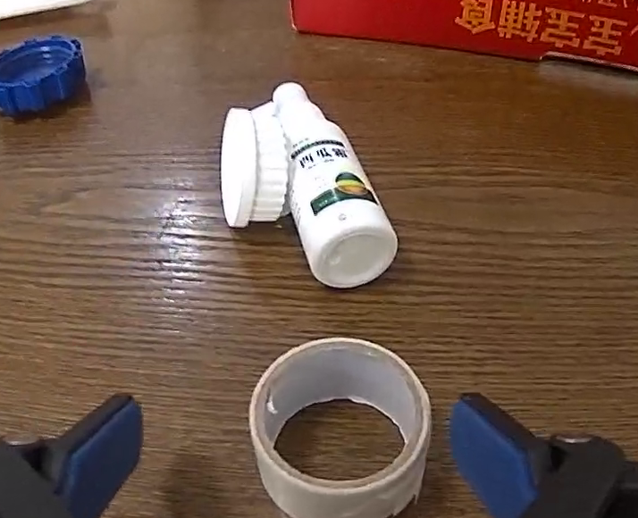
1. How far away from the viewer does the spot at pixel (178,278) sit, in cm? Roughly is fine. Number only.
23
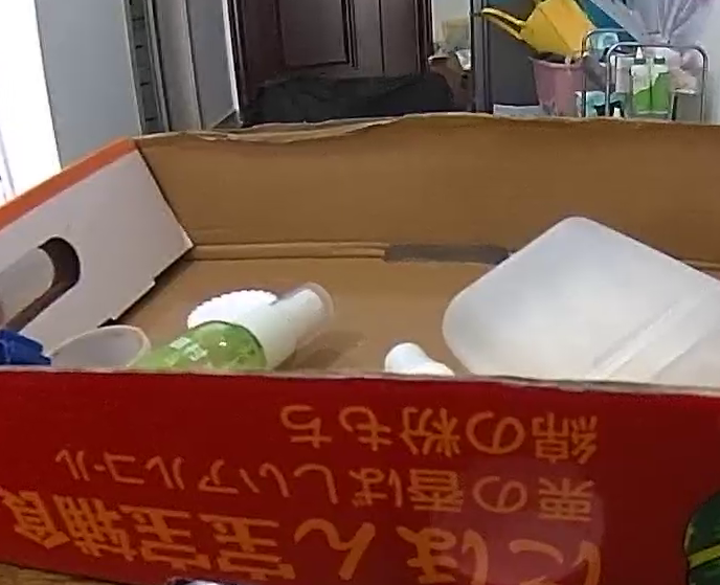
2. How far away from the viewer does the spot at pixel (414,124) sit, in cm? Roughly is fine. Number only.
35
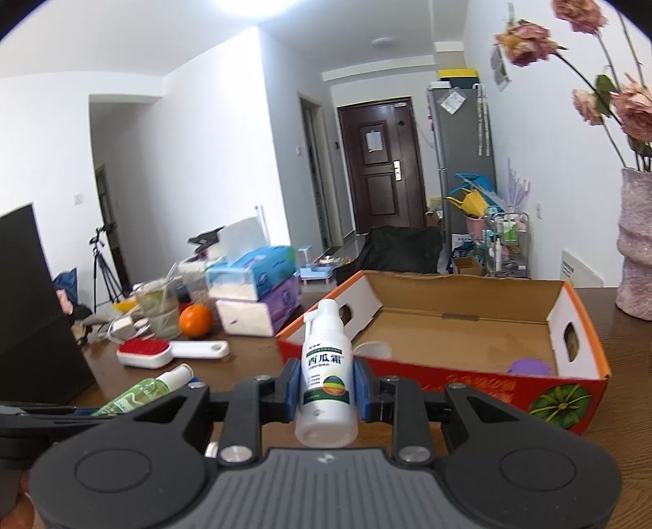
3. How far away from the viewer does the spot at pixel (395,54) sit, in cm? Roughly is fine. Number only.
316
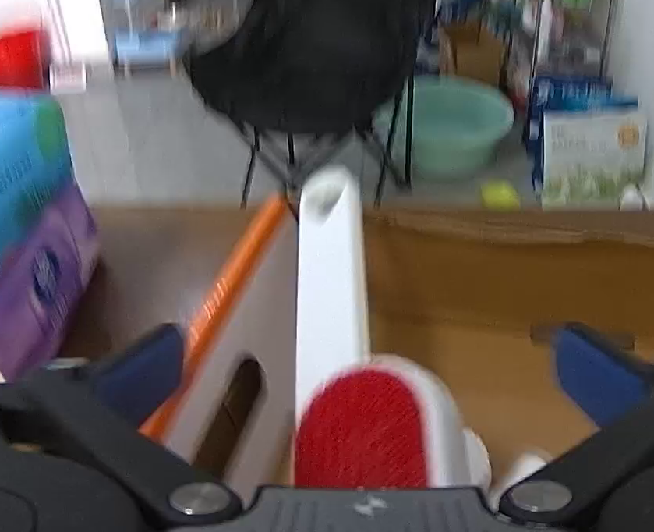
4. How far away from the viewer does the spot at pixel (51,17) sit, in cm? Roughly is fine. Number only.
230
